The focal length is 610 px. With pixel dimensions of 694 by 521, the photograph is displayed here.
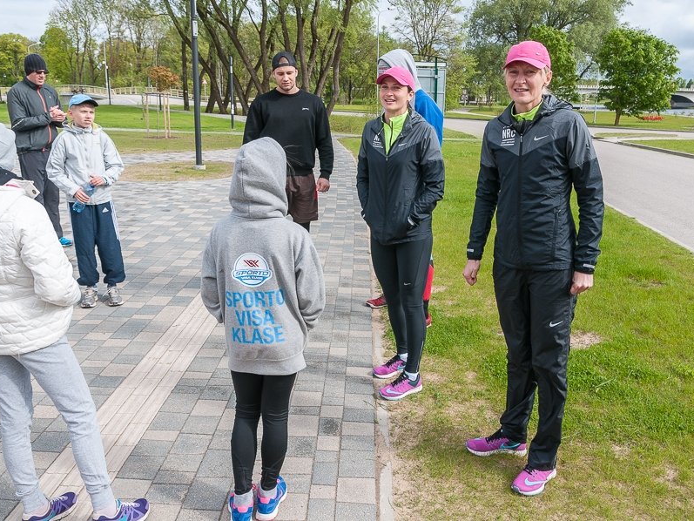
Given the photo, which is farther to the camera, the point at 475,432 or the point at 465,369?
the point at 465,369

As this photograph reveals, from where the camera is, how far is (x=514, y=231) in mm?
2970

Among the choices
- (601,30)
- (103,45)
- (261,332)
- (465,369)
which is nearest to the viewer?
(261,332)

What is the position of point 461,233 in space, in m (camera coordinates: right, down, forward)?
(1.71, -0.41, 9.08)

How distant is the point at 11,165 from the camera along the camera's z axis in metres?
2.62

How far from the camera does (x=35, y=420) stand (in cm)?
367

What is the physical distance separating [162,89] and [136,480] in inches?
1713

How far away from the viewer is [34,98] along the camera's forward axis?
6.65m

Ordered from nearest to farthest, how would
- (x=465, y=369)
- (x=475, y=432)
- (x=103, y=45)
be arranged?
1. (x=475, y=432)
2. (x=465, y=369)
3. (x=103, y=45)

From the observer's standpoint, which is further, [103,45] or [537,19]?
[103,45]

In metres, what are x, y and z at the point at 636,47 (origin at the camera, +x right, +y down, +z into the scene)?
(21.51, -15.85, 45.61)

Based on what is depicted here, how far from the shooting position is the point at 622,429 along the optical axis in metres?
3.60

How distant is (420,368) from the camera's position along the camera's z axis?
4.52m

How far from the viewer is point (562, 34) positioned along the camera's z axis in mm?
54014

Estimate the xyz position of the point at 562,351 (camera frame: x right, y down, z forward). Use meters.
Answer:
(1.05, 0.45, 3.00)

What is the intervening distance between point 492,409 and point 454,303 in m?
2.15

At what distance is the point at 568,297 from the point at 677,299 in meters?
3.79

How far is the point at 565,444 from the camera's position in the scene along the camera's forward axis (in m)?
3.47

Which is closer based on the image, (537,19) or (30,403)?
(30,403)

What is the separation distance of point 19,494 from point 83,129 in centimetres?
345

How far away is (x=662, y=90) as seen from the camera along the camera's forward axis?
45.1m

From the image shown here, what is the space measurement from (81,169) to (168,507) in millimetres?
3408

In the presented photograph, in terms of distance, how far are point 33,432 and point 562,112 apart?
3.36m
